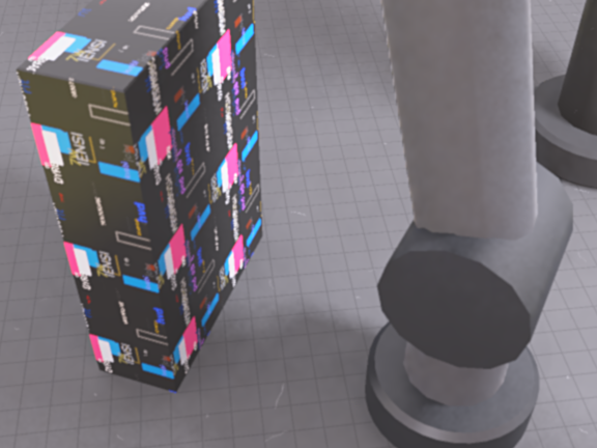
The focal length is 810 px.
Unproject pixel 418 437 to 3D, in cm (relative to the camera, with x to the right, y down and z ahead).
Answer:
(6.7, 12.0, 45.0)

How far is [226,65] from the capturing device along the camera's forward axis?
0.458 metres

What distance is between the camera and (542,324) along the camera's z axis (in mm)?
545

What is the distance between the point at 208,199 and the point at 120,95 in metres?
0.135

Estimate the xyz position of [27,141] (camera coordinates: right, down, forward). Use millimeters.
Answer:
(-229, -69, 691)

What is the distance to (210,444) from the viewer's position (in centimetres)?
47.7

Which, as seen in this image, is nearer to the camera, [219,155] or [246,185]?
[219,155]

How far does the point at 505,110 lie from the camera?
0.334 m

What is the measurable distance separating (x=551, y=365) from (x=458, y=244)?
0.196 m

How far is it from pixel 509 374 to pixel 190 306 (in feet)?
0.640

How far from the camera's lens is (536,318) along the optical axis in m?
0.378

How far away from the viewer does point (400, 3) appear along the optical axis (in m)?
0.315

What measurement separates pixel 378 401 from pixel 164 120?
20.2 centimetres

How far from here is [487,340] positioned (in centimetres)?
38.8

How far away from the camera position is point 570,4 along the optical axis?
87.5 cm
